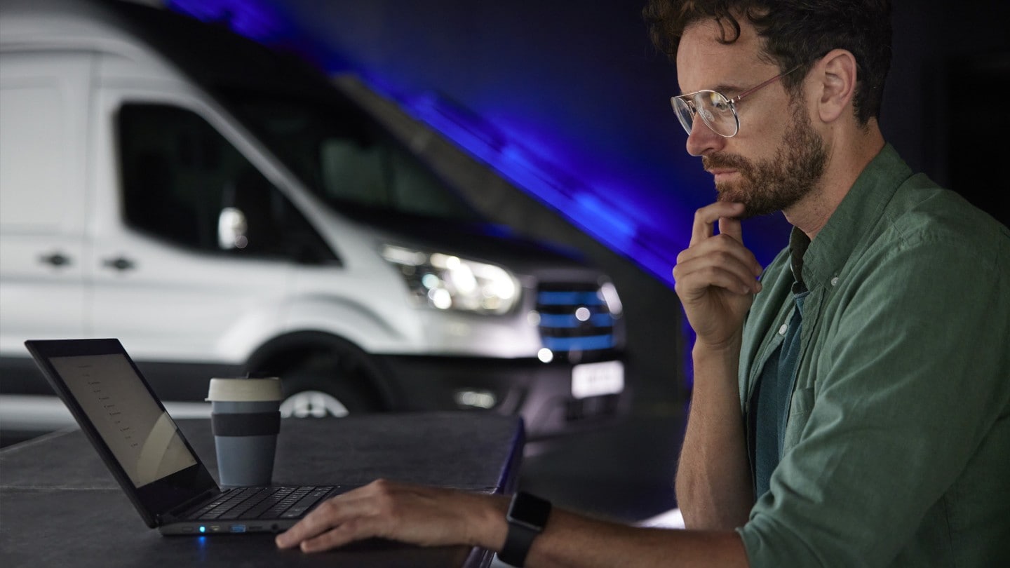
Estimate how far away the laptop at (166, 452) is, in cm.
122.1
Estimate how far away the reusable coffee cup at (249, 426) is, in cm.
136.2
